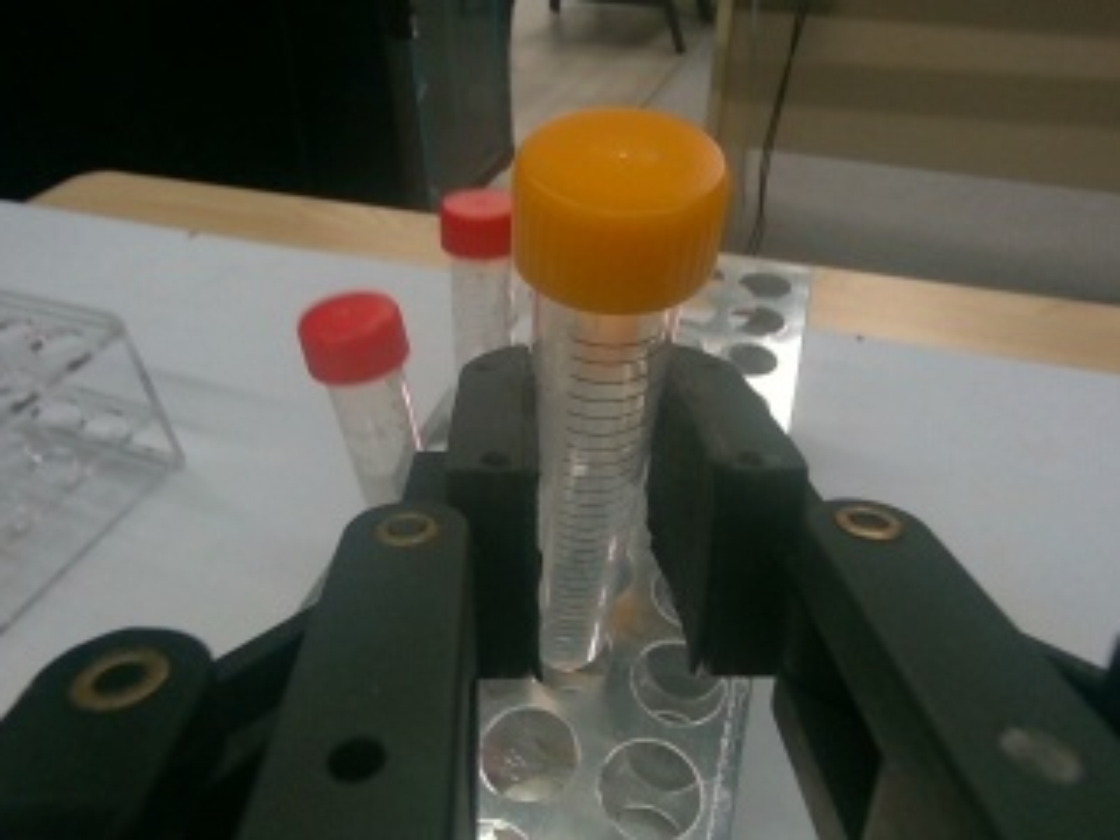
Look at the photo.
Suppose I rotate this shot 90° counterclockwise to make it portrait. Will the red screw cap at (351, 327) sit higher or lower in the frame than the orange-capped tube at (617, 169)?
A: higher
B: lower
B
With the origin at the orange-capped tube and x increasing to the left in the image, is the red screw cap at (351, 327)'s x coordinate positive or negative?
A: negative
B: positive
B
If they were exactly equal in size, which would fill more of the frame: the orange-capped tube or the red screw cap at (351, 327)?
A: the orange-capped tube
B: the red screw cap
A
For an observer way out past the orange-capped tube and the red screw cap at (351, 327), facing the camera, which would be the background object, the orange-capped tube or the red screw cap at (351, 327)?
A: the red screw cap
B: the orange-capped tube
B
